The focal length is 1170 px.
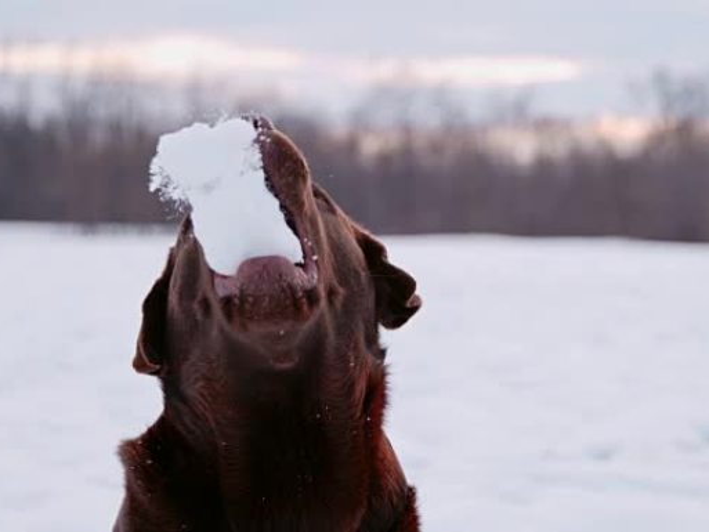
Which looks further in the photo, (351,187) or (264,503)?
(351,187)

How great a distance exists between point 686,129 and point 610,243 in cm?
2762

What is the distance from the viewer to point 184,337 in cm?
260

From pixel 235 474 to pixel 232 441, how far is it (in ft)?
0.26

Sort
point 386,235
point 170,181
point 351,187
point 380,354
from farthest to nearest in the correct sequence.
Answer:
point 351,187
point 386,235
point 380,354
point 170,181

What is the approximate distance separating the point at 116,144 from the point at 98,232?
10301 millimetres

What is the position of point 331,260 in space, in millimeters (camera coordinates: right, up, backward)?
(-52, 12, -2604)

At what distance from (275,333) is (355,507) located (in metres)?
0.65

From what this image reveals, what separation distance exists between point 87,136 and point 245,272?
203 ft

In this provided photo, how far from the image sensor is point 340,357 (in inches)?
104

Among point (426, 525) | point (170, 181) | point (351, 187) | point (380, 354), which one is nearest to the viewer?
point (170, 181)

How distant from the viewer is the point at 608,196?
6137cm

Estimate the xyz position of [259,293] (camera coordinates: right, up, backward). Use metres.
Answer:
(-0.18, -0.05, -2.15)

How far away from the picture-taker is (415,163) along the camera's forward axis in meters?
66.7

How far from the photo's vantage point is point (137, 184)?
5620 cm

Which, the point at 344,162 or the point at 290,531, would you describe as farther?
the point at 344,162

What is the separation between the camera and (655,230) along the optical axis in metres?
59.0

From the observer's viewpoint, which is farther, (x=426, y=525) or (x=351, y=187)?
(x=351, y=187)

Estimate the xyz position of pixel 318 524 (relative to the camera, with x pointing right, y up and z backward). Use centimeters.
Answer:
(-8, -59, -268)

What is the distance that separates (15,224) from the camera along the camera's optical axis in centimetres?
5586

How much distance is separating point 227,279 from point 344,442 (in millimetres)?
699

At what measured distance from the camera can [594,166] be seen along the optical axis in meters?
63.3

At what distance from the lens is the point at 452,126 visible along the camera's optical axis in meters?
68.5
